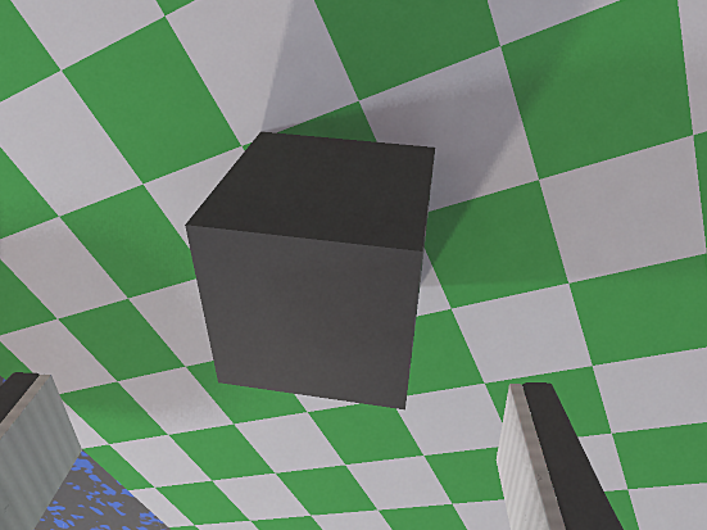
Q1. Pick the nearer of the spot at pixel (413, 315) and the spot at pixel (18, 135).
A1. spot at pixel (413, 315)

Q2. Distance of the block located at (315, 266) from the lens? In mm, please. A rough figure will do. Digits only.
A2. 103

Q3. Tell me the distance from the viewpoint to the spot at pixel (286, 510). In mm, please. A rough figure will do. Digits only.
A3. 257

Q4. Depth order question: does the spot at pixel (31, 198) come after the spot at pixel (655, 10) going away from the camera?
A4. Yes.

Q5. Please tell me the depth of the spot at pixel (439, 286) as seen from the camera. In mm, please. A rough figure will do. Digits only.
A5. 159

